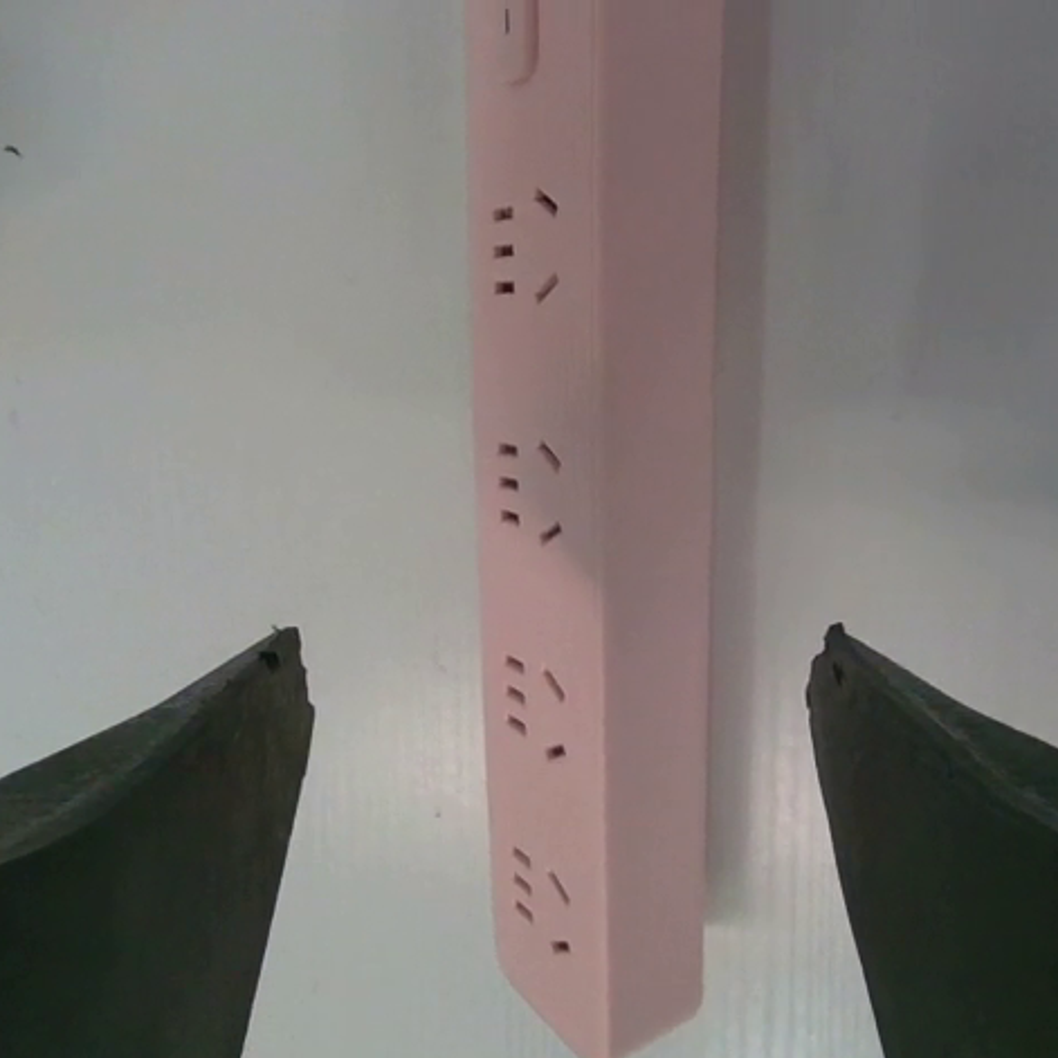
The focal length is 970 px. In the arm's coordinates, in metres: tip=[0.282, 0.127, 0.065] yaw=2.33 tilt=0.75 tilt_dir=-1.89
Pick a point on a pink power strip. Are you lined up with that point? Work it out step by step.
Pink power strip: pixel (594, 68)
Where the gripper would land if it went straight down: (610, 611)
Error right in the image: about -0.004 m
Error up in the image: about 0.086 m
Image right, in the arm's axes = (cos(yaw), sin(yaw)) = (cos(2.33), sin(2.33)) = (-0.688, 0.725)
Image up, in the arm's axes = (-sin(yaw), cos(yaw)) = (-0.725, -0.688)
Move = error right * image right + error up * image up = -0.004 * (-0.688, 0.725) + 0.086 * (-0.725, -0.688) = (-0.060, -0.062) m
New position = tip + move = (0.282, 0.127) + (-0.060, -0.062) = (0.222, 0.065) m
Distance to move = sqrt((-0.060)^2 + (-0.062)^2) = 0.086 m
Lined up (within 0.02 m)? 0.086 >= 0.02, so no
